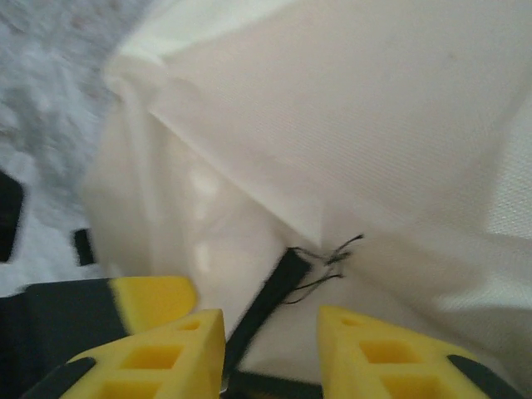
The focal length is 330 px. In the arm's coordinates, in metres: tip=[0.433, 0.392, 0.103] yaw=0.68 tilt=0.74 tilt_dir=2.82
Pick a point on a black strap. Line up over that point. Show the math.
Black strap: at (266, 303)
Spot straight below the gripper: (317, 301)
Offset right in the image: about -0.022 m
Offset up in the image: about -0.002 m
Image right, in the arm's axes = (cos(yaw), sin(yaw)) = (cos(0.68), sin(0.68)) = (0.778, 0.629)
Image up, in the arm's axes = (-sin(yaw), cos(yaw)) = (-0.629, 0.778)
Move = offset right * image right + offset up * image up = -0.022 * (0.778, 0.629) + (-0.002) * (-0.629, 0.778) = (-0.016, -0.015) m
Goal = tip + move = (0.433, 0.392) + (-0.016, -0.015) = (0.417, 0.377) m
Distance to move = sqrt((-0.016)^2 + (-0.015)^2) = 0.022 m
Lined up to begin with (within 0.02 m)? 0.022 >= 0.02, so no
